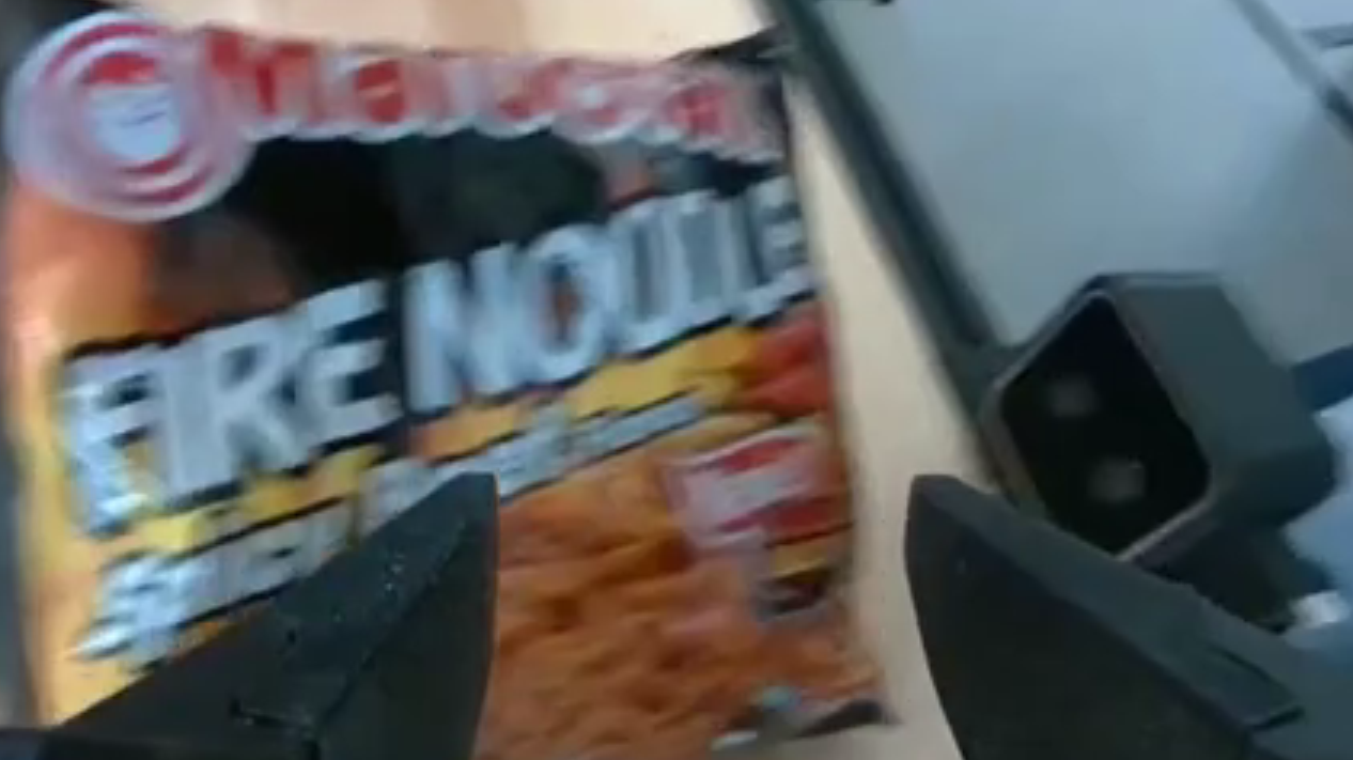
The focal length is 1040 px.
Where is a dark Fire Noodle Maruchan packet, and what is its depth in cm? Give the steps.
Position in the image: (379, 267)
Opposite edges: (1, 390), (810, 270)
Span in the image = sqrt((810 - 1)^2 + (390 - 270)^2) = 818 px
Actual span: about 9.9 cm
Distance = focal length * actual span / span in the image = 1040 * 9.9 / 818 = 12.6 cm
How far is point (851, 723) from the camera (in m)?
0.15
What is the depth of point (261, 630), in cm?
7.1
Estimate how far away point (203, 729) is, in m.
0.06
